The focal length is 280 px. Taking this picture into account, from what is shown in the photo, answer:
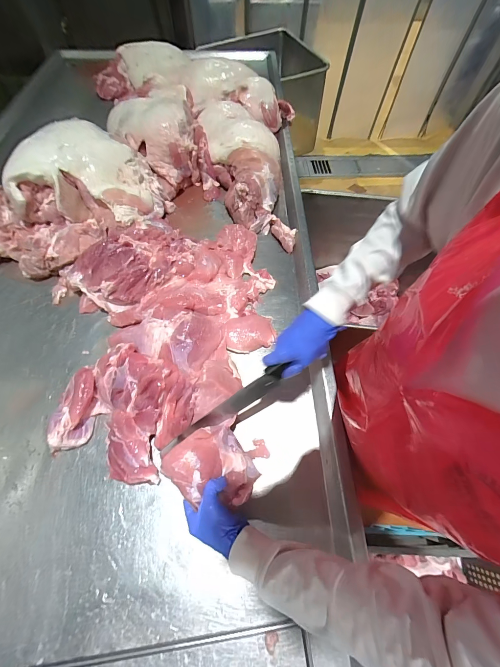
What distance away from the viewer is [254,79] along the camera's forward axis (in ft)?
4.01

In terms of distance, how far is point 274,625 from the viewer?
429 mm

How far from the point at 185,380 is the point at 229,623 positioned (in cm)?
38.6

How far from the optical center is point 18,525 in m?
0.49

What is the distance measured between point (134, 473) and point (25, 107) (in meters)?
1.60

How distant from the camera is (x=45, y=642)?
41.7 centimetres

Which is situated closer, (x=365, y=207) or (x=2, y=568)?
(x=2, y=568)

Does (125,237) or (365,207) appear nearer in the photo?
(125,237)

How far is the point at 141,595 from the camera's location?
44.6 cm

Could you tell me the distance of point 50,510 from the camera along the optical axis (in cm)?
50.1

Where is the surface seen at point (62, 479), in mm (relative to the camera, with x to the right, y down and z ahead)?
(-352, 275, 526)

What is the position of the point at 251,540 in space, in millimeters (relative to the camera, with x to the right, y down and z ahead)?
(2, 284, 384)

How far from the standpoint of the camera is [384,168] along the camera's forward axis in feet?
7.81

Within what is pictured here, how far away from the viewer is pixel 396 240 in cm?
39.4

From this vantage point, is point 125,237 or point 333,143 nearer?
point 125,237

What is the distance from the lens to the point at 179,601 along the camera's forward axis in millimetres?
444

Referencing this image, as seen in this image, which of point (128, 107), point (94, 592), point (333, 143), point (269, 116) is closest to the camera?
point (94, 592)

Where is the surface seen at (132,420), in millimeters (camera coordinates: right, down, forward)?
(-223, 166, 531)

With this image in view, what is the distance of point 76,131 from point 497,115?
94.0cm

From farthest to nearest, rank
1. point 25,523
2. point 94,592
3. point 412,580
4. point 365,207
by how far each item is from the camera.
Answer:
point 365,207, point 25,523, point 94,592, point 412,580

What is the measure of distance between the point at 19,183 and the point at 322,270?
1.27 metres

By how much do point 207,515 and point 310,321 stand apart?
317mm

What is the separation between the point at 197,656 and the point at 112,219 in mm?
910
